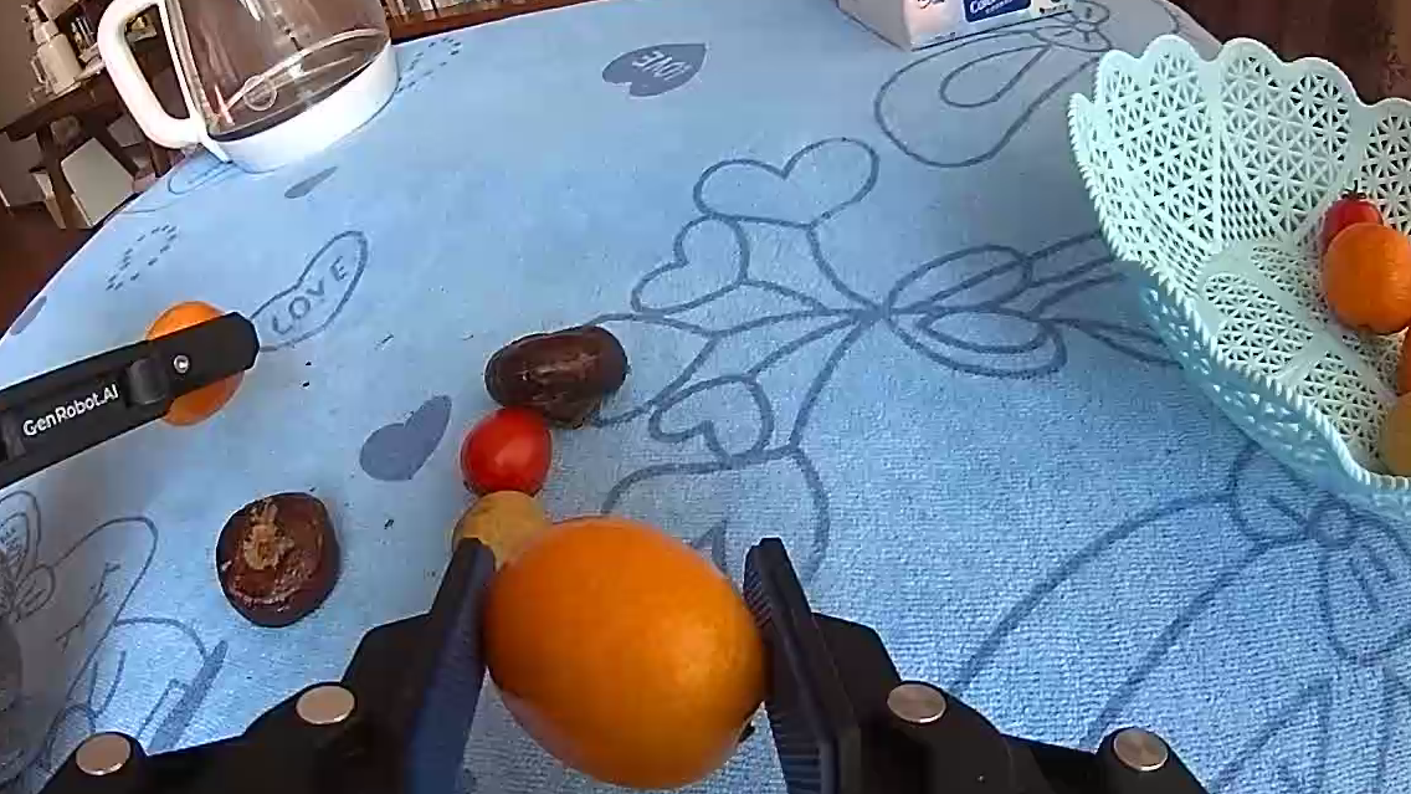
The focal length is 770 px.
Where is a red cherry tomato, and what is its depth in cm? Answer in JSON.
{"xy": [508, 449], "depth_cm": 21.0}
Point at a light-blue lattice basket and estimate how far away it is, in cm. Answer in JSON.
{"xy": [1212, 169], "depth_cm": 21.2}
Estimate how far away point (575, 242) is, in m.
0.309
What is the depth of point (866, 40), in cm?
38.8
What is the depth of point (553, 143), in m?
0.378
